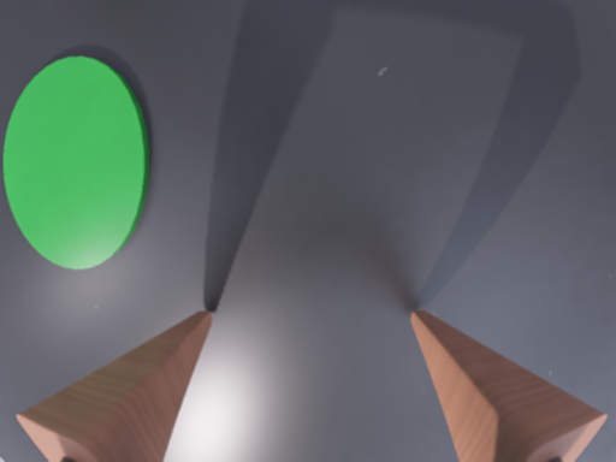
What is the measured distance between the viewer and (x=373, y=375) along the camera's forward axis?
13.0cm

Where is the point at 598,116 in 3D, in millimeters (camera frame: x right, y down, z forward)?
(145, -57, 95)

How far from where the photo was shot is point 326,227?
0.111 m

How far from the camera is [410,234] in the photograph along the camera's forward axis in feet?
0.365

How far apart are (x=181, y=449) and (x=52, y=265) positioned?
0.136 metres

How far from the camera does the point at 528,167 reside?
0.340 ft

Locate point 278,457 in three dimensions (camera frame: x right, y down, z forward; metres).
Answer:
(-0.018, 0.137, 0.149)

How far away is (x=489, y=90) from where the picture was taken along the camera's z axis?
0.315 ft

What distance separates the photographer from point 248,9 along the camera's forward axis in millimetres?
89

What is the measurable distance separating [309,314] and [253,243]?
0.037 meters

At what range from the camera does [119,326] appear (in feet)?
0.406

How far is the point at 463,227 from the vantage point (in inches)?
4.36
